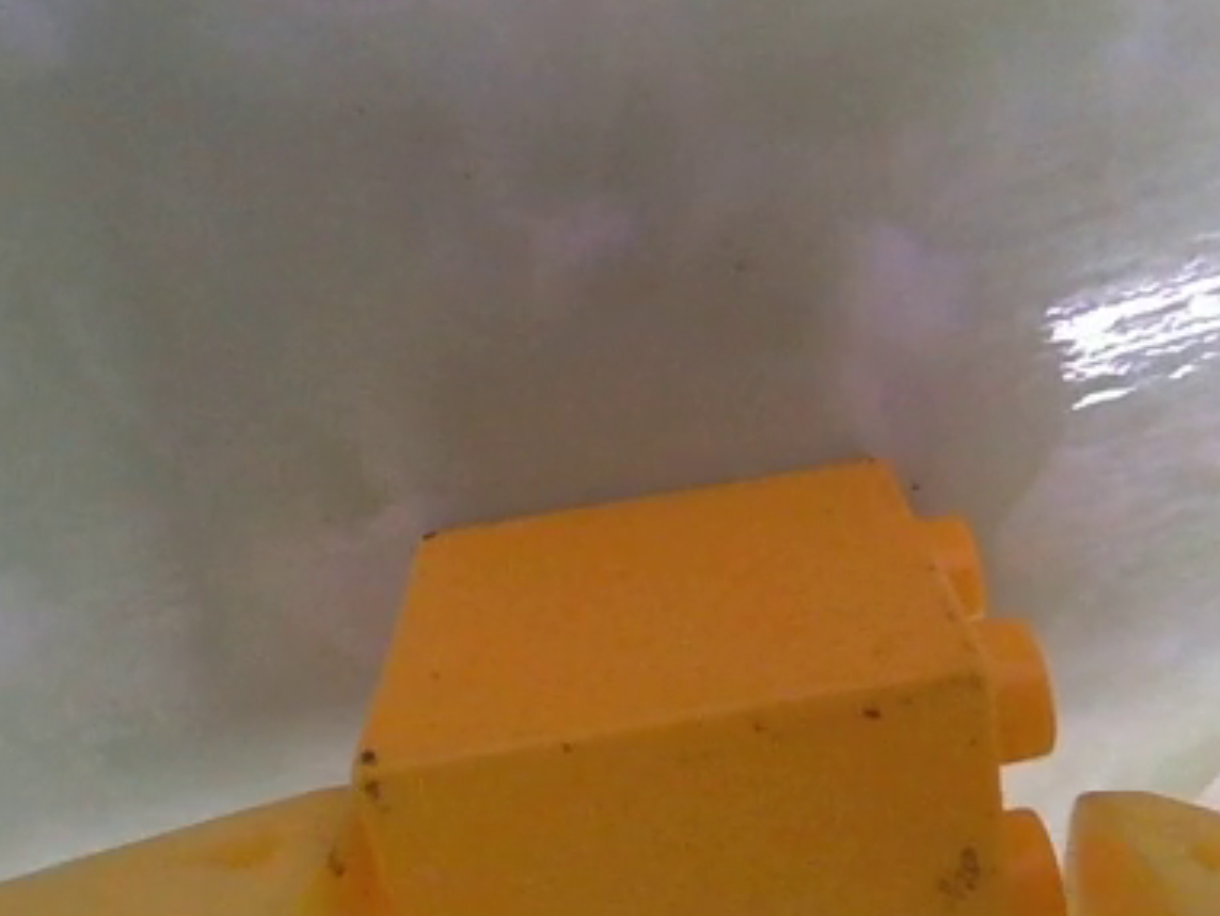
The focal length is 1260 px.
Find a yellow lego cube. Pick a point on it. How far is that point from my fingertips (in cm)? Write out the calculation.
Where the fingertips would meet: pixel (731, 773), depth ~ 9.5 cm
Yellow lego cube: pixel (693, 735), depth ~ 7.5 cm
Forward = object depth - fingertip depth = 7.5 - 9.5 = -2.0 cm
Right of the fingertips ~ -0.3 cm
Down from the fingertips ~ -0.9 cm
Distance = sqrt(forward**2 + right**2 + down**2) = sqrt((-2.0)**2 + (-0.3)**2 + (-0.9)**2) = 2.2 cm
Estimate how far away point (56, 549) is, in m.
0.10
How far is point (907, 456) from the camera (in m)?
0.10
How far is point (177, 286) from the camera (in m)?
0.09
